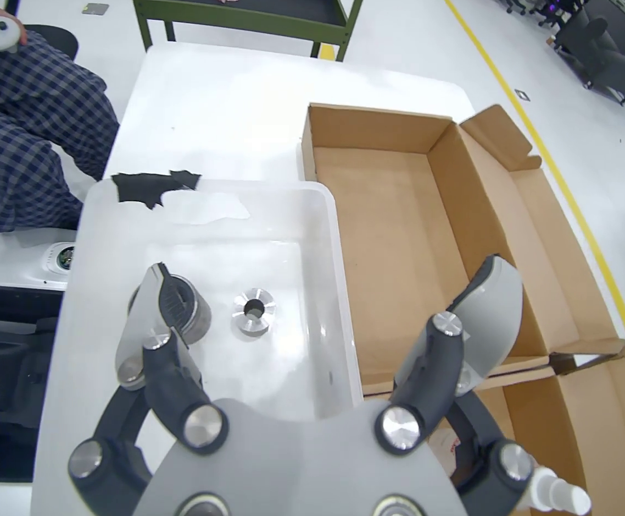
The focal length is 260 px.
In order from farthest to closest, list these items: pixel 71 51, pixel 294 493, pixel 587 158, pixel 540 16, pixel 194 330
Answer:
pixel 540 16 > pixel 587 158 > pixel 71 51 > pixel 194 330 > pixel 294 493

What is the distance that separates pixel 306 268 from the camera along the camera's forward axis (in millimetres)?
298

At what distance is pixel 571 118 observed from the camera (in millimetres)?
1789

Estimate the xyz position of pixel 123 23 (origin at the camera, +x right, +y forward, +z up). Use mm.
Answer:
(-965, 1186, 1190)

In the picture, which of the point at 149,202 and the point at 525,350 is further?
the point at 525,350

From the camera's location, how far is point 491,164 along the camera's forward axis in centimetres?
38.3

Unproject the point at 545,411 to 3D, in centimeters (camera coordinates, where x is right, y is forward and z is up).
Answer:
(22.7, 24.4, -15.1)

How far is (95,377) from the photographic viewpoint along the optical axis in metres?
0.226

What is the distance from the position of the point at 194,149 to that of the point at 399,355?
0.354 m

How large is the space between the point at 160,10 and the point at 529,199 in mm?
1031

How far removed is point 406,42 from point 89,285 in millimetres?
2256

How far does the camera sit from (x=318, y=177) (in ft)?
1.147

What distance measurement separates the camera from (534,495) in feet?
0.494

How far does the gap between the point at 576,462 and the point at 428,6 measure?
9.855 feet

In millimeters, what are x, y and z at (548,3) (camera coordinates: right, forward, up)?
(2697, 2484, 2884)

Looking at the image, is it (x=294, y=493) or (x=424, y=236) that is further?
(x=424, y=236)

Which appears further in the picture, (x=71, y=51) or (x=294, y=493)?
(x=71, y=51)

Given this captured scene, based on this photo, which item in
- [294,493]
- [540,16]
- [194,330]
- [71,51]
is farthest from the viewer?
[540,16]

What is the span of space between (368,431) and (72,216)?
0.647 meters

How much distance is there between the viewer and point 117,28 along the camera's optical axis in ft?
3.807

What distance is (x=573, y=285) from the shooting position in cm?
38.0

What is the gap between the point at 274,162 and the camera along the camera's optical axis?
0.351 meters

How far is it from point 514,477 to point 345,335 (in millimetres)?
131
